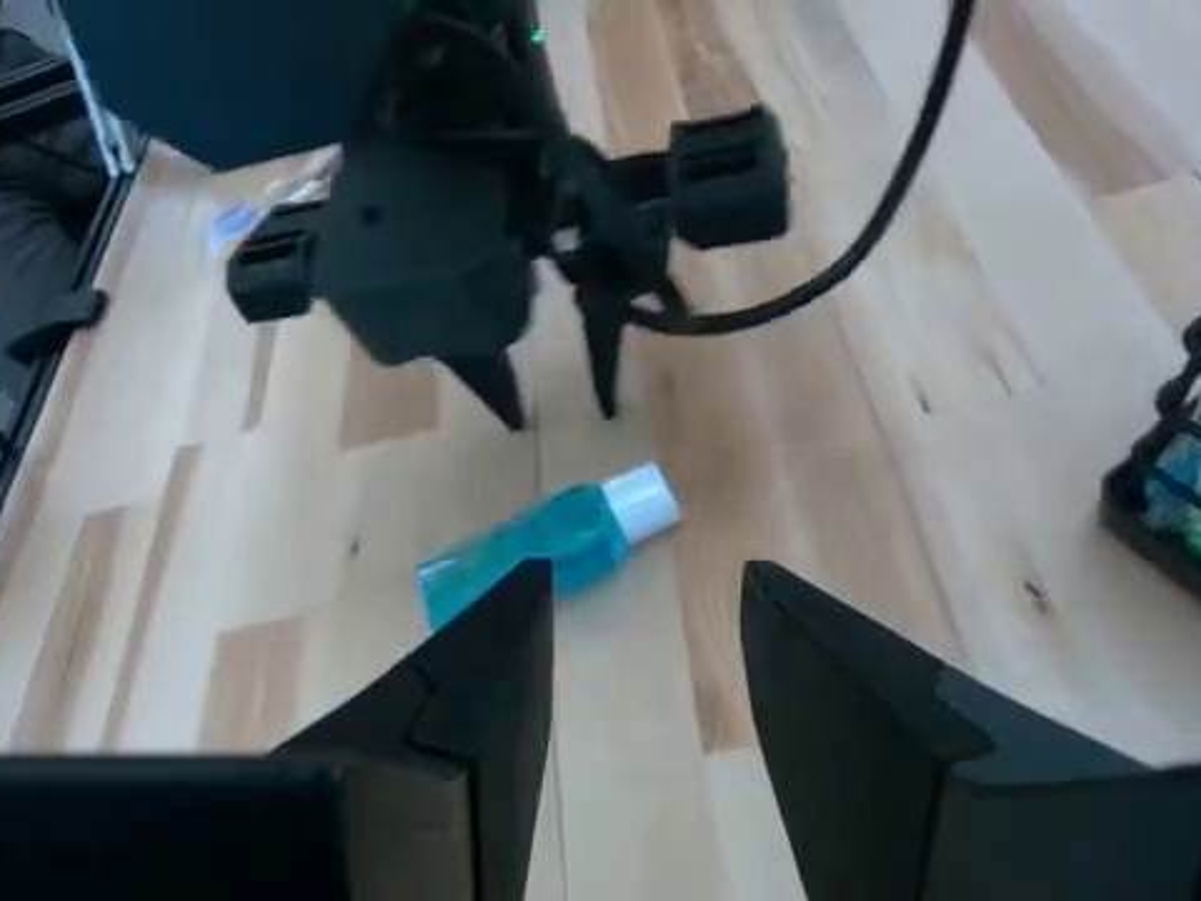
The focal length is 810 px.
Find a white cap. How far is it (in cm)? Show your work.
Pixel: (639, 499)
Opposite edges: (627, 474), (656, 532)
Apparent size = √((656 - 627)² + (532 - 474)²) = 65 px
Actual size ≈ 2.2 cm
Depth = focal length · actual size / apparent size = 810 · 2.2 / 65 = 27.4 cm
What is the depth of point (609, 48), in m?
0.46
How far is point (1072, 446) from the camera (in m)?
0.25
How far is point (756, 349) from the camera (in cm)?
31.0
